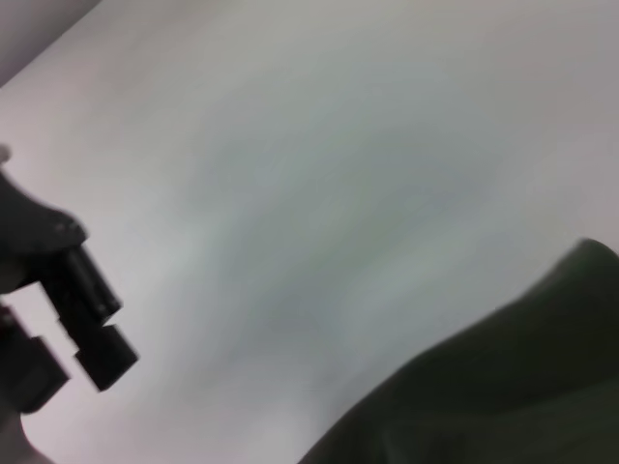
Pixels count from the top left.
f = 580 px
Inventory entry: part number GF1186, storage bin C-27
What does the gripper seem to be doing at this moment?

It's hard to tell, but its fingers appear empty near a dark, blurry object.

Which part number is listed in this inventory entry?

The part number listed is GF1186.

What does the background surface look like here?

A plain, pale whitish-grey surface

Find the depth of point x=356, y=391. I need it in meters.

0.292 metres

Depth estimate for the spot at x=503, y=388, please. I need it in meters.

0.262 metres

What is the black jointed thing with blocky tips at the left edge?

Gripper fingers

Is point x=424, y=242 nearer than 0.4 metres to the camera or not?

yes

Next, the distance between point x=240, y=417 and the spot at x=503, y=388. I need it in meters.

0.138 metres

